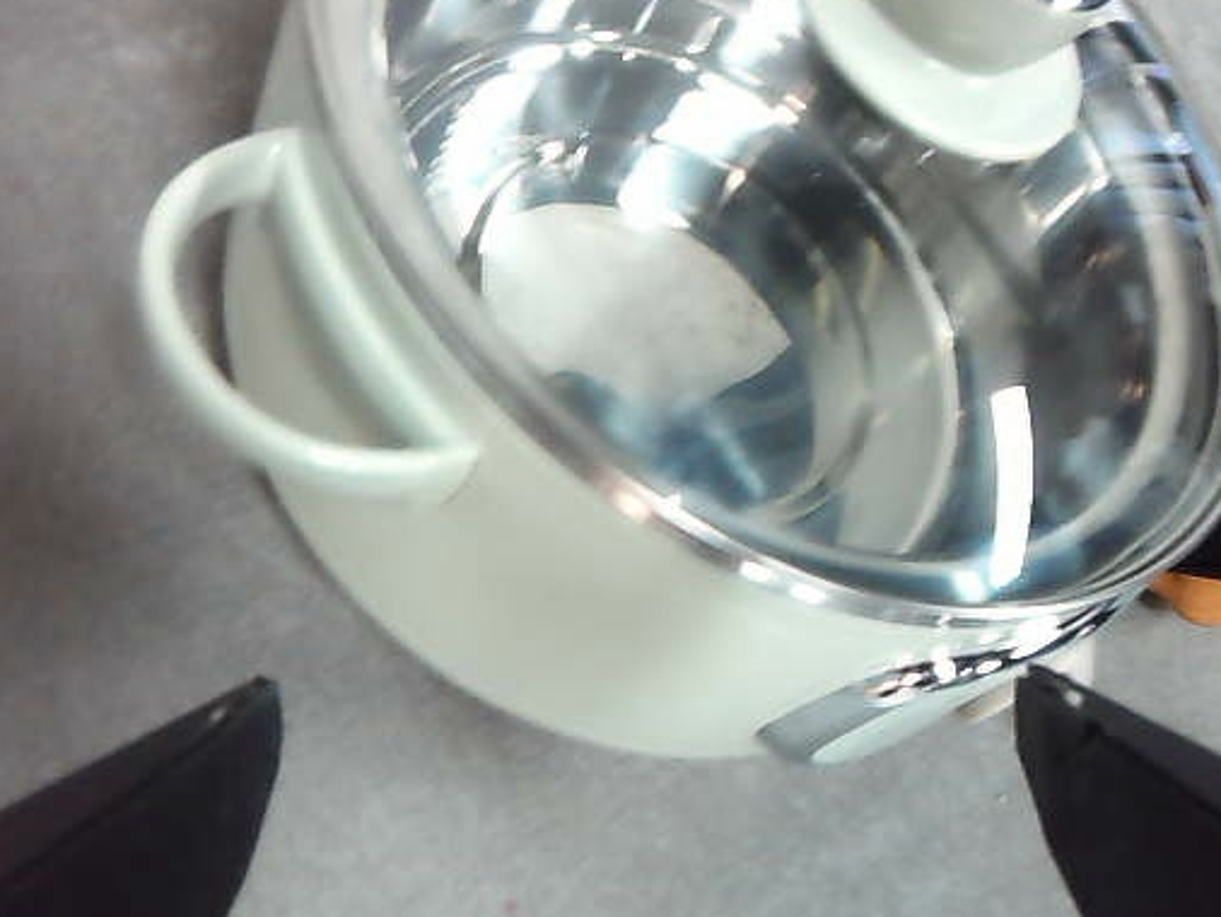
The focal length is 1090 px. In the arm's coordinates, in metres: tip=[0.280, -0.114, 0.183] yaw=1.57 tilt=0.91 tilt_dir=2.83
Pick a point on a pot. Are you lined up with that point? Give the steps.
Pot: pixel (515, 585)
Where the gripper would land if it went straight down: (391, 903)
Gap right in the picture ≈ 0.003 m
Gap up in the picture ≈ 0.049 m
Picture right, in the arm's axes = (cos(yaw), sin(yaw)) = (cos(1.57), sin(1.57)) = (0.001, 1.000)
Picture up, in the arm's axes = (-sin(yaw), cos(yaw)) = (-1.000, 0.001)
Move = gap right × picture right + gap up × picture up = 0.003 × (0.001, 1.000) + 0.049 × (-1.000, 0.001) = (-0.049, 0.003) m
Target = tip + move = (0.280, -0.114) + (-0.049, 0.003) = (0.231, -0.111) m
Length of the move = √((-0.049)² + 0.003²) = 0.049 m
Lined up (within 0.02 m)? 0.049 ≥ 0.02, so no
